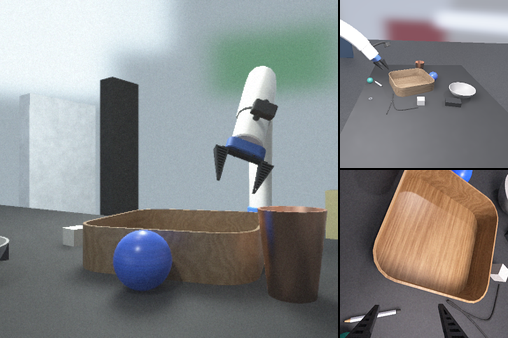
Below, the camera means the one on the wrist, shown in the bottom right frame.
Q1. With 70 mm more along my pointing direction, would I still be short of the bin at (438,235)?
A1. Yep

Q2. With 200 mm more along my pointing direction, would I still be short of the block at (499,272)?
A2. Nope

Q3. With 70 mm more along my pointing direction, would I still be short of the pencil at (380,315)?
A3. Nope

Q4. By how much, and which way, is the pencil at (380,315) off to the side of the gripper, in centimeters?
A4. Left: 6.1 cm

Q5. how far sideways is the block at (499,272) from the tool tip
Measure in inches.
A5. Right: 9.5 in

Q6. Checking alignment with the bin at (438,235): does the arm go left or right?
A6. Right

